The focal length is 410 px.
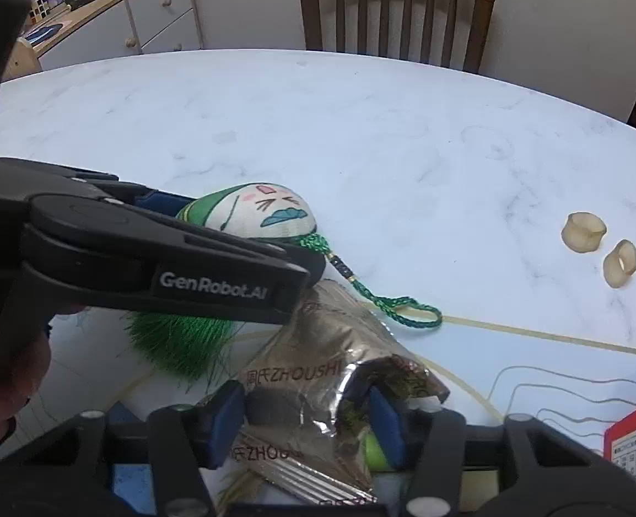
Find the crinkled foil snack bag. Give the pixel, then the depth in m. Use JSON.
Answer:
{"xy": [318, 360], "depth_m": 0.136}

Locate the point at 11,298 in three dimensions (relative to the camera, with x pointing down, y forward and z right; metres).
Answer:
(0.010, 0.100, -0.094)

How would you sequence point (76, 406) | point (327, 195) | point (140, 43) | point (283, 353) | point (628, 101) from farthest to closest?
point (628, 101), point (140, 43), point (327, 195), point (76, 406), point (283, 353)

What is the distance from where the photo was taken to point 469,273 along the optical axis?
0.751 feet

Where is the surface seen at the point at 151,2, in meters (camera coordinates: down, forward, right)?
(-0.614, 0.774, -0.383)

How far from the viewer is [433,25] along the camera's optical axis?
878 mm

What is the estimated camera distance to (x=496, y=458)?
0.246 ft

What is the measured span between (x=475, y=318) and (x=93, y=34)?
2.664 feet

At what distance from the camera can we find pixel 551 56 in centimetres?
88.5

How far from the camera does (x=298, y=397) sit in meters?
0.132

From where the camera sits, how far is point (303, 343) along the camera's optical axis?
5.61 inches

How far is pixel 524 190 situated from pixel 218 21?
1062 millimetres

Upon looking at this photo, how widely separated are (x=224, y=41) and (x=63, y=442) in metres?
1.222

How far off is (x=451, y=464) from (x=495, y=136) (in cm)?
31.1

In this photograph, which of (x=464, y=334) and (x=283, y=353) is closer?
(x=283, y=353)

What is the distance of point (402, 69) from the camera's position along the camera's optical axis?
38.5 cm

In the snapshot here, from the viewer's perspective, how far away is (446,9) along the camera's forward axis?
830mm

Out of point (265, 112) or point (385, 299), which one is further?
point (265, 112)
